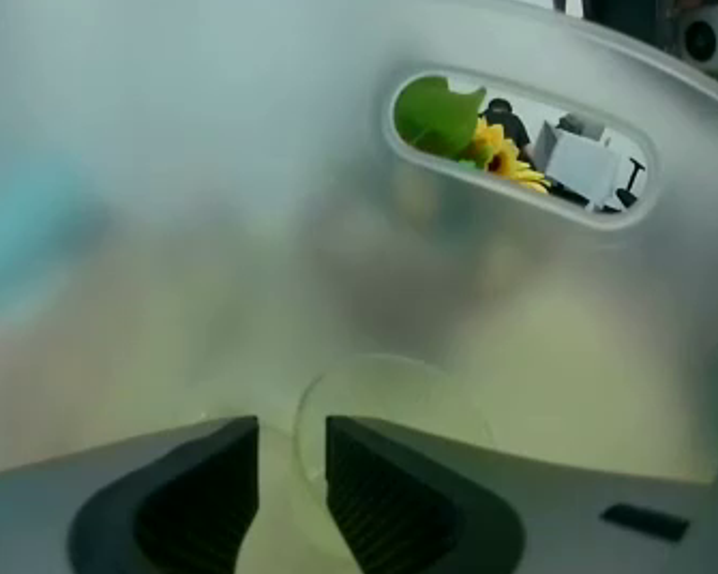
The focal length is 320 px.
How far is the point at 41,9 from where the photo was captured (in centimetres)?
13.5

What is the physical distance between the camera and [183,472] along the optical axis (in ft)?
0.190

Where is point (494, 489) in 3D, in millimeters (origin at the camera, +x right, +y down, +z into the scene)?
(28, 40, 59)

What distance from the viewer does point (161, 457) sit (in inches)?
2.47

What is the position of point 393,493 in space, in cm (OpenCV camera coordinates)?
(0.9, 4.8, 6.9)

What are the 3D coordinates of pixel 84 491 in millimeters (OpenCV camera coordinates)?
(-50, 42, 43)

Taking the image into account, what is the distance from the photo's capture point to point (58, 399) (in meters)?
0.161

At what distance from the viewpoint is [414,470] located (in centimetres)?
6.7

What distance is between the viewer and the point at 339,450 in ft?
0.308

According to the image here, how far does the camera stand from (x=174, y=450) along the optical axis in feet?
0.222

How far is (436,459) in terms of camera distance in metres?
0.073

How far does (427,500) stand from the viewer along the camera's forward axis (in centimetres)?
5.9
